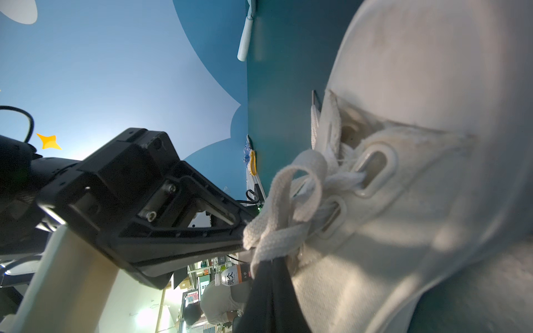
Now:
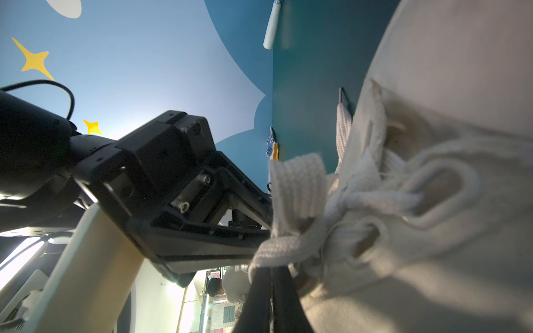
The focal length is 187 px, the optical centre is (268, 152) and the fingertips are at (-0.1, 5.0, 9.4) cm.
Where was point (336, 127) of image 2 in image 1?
[310, 127]
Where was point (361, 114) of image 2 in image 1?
[324, 117]
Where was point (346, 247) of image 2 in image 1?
[317, 224]
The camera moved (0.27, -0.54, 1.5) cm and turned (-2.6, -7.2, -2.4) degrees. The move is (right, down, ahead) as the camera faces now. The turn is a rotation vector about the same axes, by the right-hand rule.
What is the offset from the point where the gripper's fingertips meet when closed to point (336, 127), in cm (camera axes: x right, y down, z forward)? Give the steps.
Match in image 1: (310, 127)
Lens distortion: small
Without the rotation = (310, 127) rotated by (2.6, 7.2, 2.4) degrees = (337, 120)
Shift in y = 120 − 127 = -7 px, too small to triangulate
Depth ≈ 20.3 cm
Right of the camera ≈ 7.3 cm
Down from the camera ≈ -2.5 cm
Offset = (right, down, depth) − fingertips = (7.3, -2.5, 20.3) − (-0.1, 5.0, 9.4) = (7.4, -7.5, 10.9) cm
Between the fingers? no
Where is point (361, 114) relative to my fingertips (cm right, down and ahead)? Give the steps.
Match in image 1: (324, 117)
Lens distortion: small
Without the rotation = (324, 117) rotated by (2.6, 7.2, 2.4) degrees = (353, 109)
Shift in x = 353 − 361 = -8 px, too small to triangulate
Depth ≈ 8.7 cm
Right of the camera = (x − centre x) × depth / focal length = (361 − 268) × 8.7 / 187 = 4.3 cm
Down from the camera = (y − centre y) × depth / focal length = (114 − 152) × 8.7 / 187 = -1.8 cm
Offset = (right, down, depth) − fingertips = (4.3, -1.8, 8.7) − (-0.1, 5.0, 9.4) = (4.4, -6.8, -0.7) cm
Between the fingers? no
